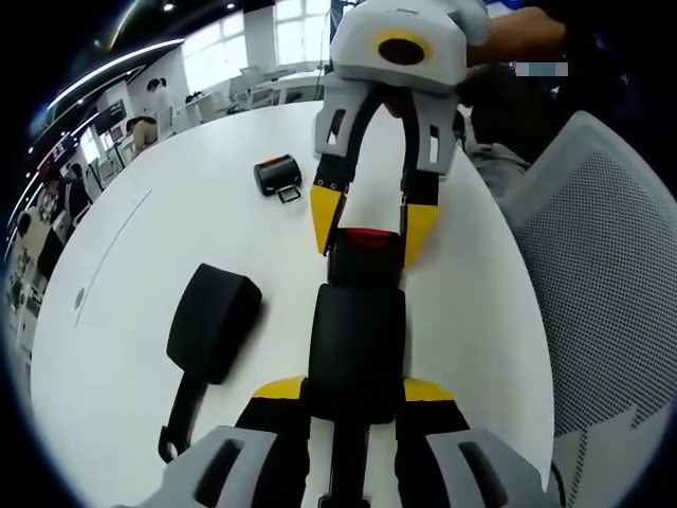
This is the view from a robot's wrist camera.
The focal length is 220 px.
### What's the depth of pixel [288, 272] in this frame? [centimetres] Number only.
17.3

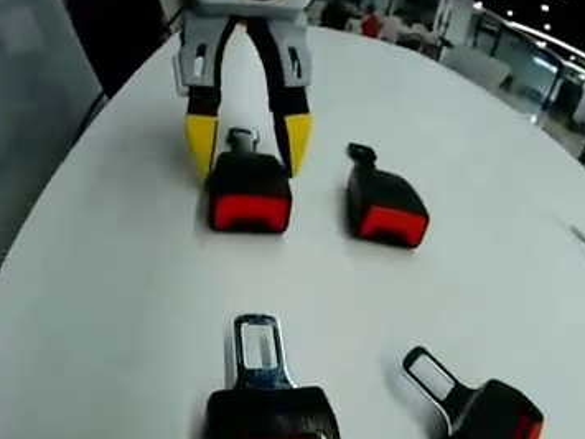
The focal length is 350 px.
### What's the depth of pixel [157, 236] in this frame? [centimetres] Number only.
21.1

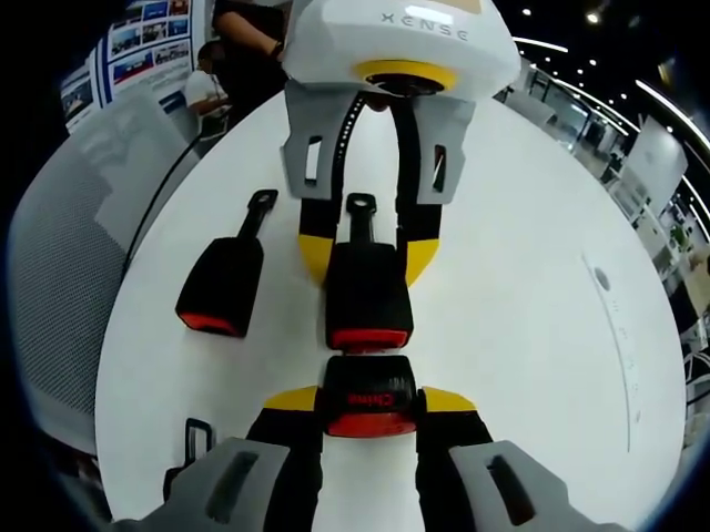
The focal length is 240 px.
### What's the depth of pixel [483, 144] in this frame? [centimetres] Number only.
38.1

